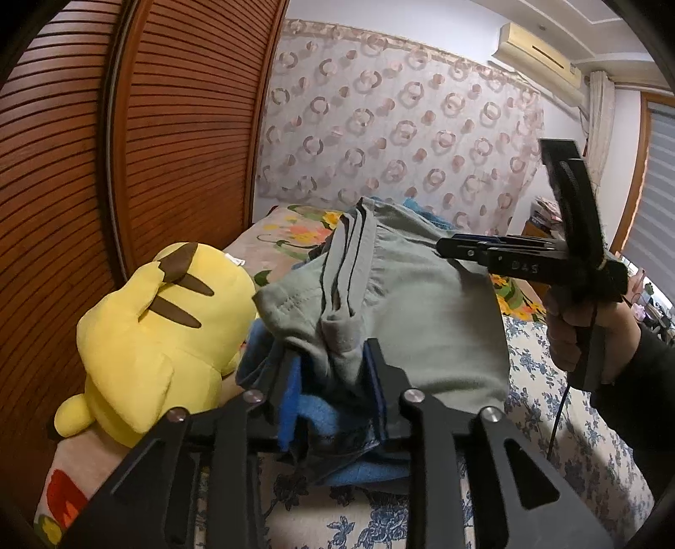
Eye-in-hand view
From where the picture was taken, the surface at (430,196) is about 186.5 cm away.
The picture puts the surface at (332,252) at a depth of 18.1 cm.
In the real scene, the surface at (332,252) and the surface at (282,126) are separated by 195.2 cm, point to point.
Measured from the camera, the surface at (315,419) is 9.0 cm away.
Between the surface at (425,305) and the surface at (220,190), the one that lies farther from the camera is the surface at (220,190).
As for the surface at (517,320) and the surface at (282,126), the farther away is the surface at (282,126).
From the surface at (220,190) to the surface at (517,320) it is 93.9 cm.
